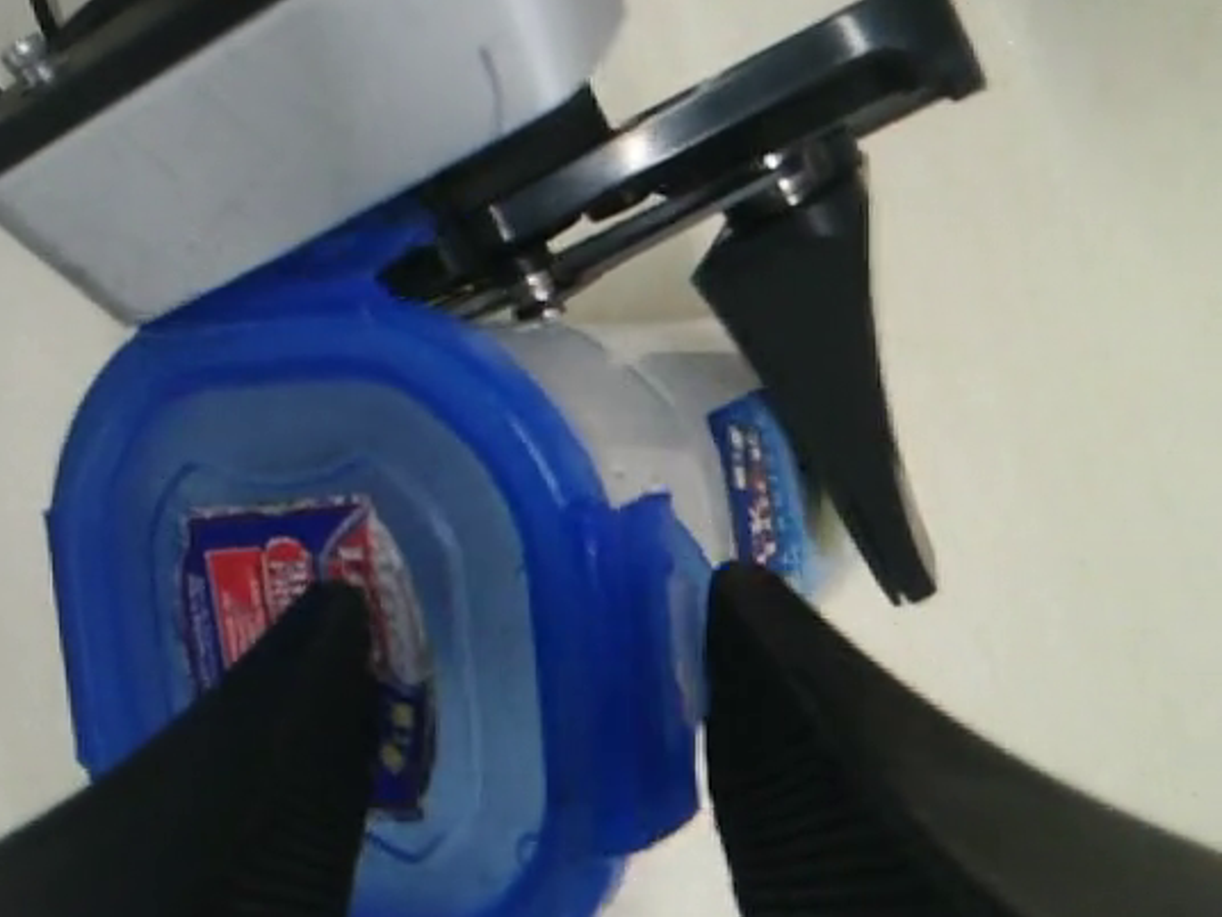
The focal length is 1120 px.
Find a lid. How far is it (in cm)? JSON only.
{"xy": [292, 432], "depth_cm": 11.9}
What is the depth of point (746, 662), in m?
0.101
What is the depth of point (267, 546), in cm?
12.1
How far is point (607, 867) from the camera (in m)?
0.108
